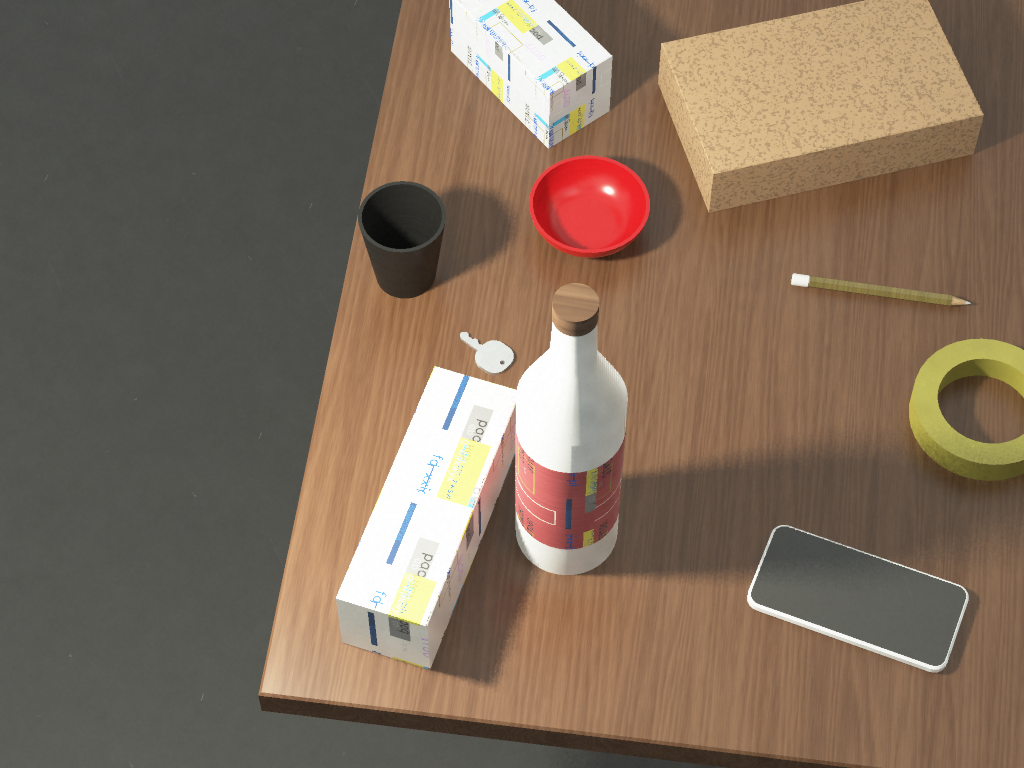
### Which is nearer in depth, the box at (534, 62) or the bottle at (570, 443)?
The bottle is the nearer one.

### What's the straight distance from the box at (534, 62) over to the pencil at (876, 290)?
It comes to 0.33 m.

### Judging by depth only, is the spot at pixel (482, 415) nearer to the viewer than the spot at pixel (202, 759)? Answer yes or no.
yes

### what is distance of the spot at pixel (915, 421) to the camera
1.78 m from the camera.

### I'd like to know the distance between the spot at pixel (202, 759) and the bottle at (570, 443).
Somewhere around 0.94 m.

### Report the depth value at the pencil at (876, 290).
Roughly 1.86 m.

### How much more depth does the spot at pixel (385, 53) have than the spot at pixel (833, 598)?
About 1.15 m further away.

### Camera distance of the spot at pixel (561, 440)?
Somewhere near 1.57 m.

